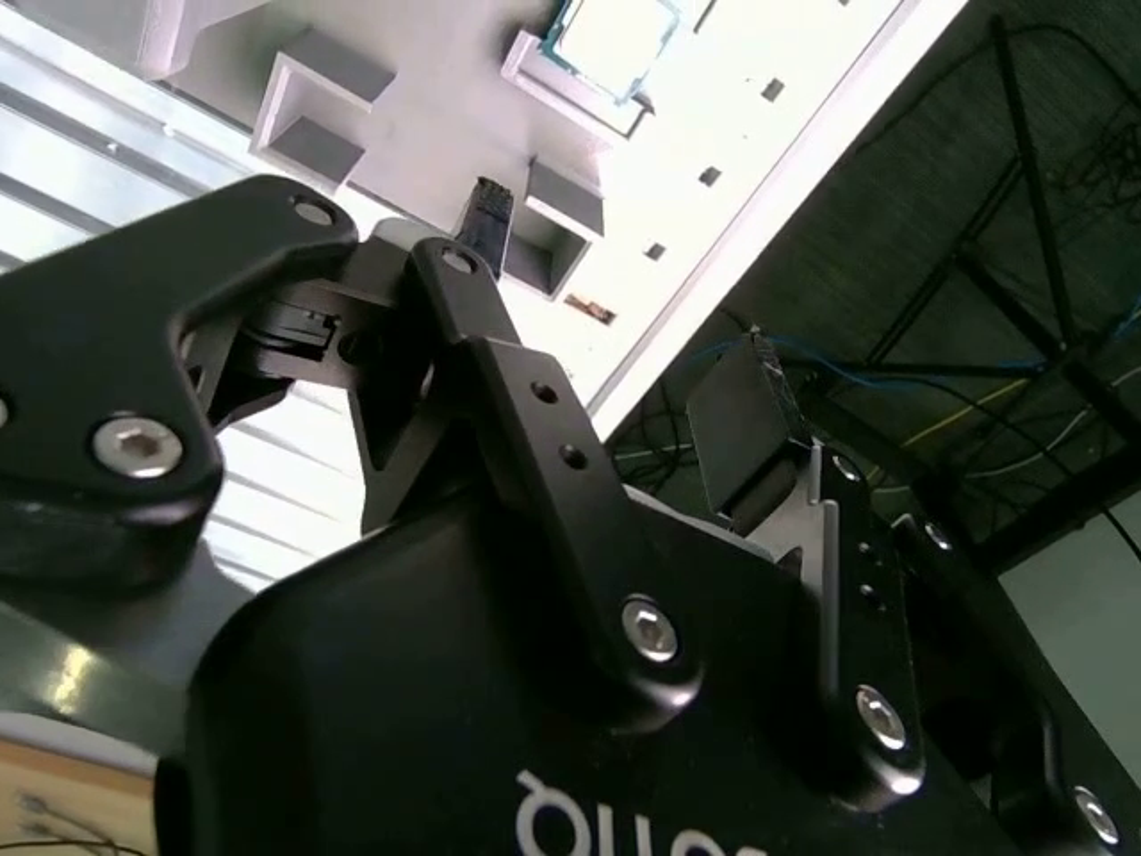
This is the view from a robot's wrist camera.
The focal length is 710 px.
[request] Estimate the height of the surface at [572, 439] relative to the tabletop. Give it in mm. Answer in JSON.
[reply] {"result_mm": 225}
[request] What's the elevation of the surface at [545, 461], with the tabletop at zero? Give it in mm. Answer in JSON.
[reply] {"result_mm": 231}
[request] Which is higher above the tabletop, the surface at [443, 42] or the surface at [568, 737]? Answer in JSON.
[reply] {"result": "surface at [568, 737]"}
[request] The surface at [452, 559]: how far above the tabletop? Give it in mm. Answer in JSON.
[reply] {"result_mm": 243}
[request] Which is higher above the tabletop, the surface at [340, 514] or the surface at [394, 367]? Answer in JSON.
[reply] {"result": "surface at [394, 367]"}
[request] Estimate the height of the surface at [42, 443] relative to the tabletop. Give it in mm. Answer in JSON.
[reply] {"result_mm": 248}
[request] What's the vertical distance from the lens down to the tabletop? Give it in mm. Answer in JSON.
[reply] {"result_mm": 291}
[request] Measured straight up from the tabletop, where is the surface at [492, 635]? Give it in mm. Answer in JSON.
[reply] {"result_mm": 251}
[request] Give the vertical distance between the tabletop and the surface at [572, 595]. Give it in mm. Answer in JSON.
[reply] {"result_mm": 249}
